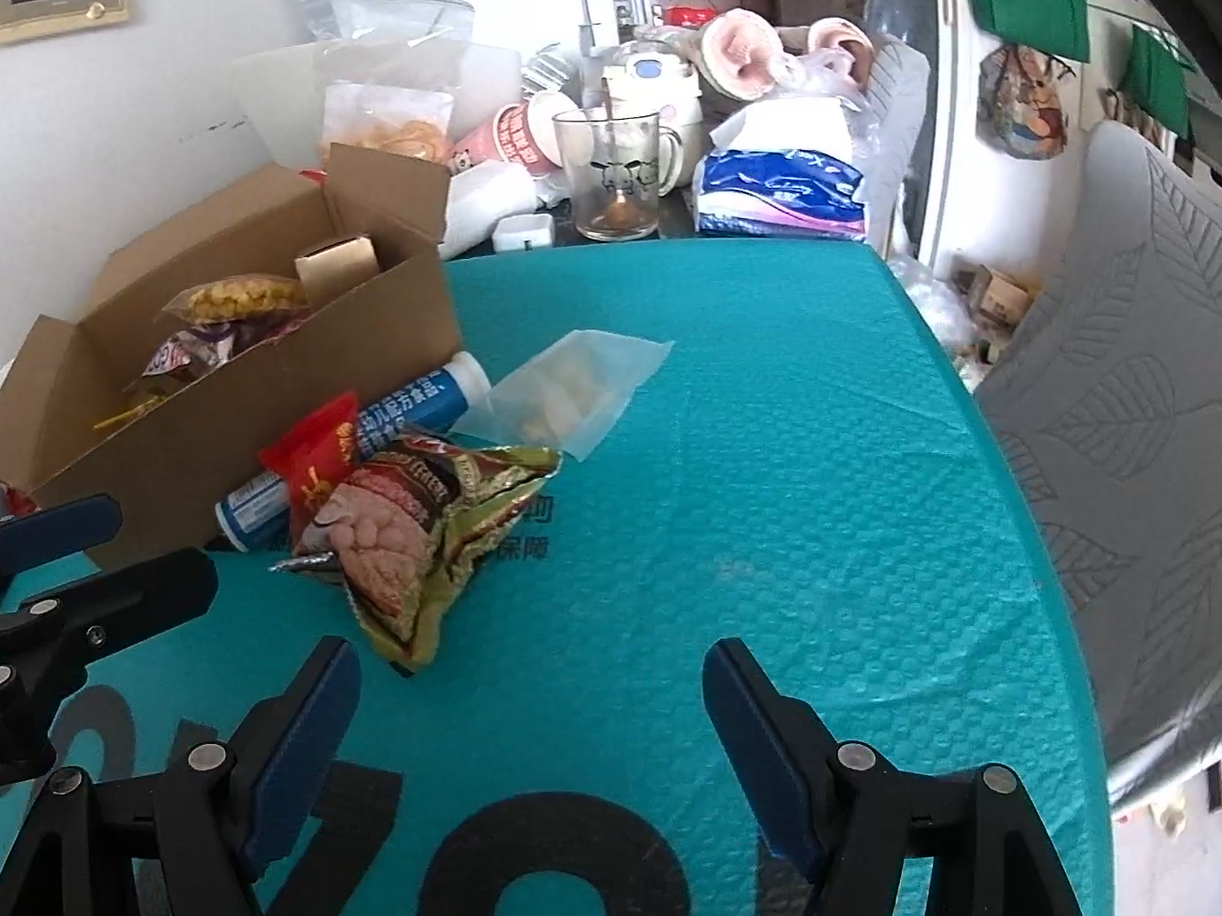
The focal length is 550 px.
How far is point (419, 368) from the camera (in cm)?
26.9
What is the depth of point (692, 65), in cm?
38.7
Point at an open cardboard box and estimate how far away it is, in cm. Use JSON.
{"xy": [224, 442], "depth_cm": 22.3}
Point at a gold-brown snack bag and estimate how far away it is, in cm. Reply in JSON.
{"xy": [413, 520], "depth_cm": 18.3}
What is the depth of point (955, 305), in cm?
126.7
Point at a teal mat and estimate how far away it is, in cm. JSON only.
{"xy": [765, 469], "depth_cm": 22.2}
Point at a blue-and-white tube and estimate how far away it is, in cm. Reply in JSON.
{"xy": [400, 410], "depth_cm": 24.9}
